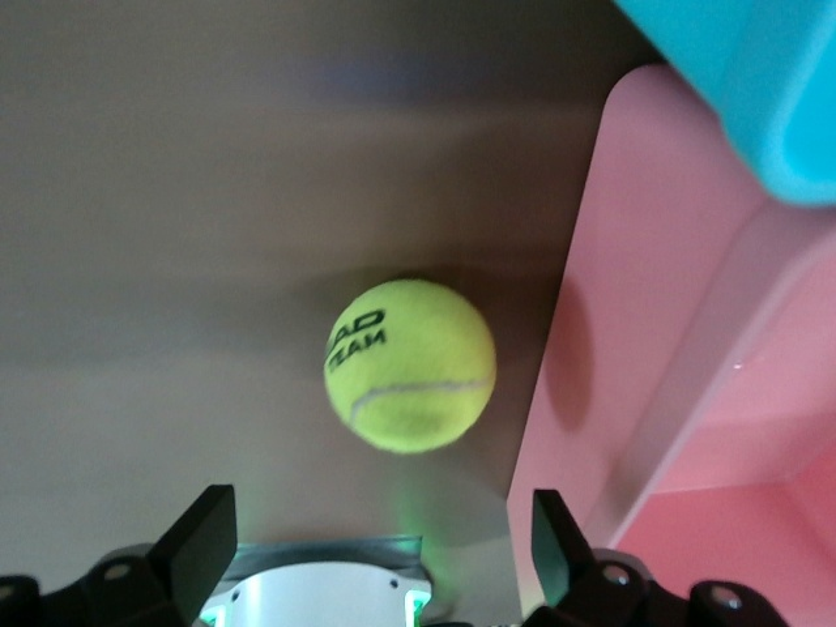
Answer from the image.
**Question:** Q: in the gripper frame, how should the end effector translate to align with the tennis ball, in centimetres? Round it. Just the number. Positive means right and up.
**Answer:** (+1, +4)

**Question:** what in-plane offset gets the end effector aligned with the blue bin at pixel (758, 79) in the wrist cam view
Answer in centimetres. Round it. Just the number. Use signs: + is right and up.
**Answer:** (+5, +10)

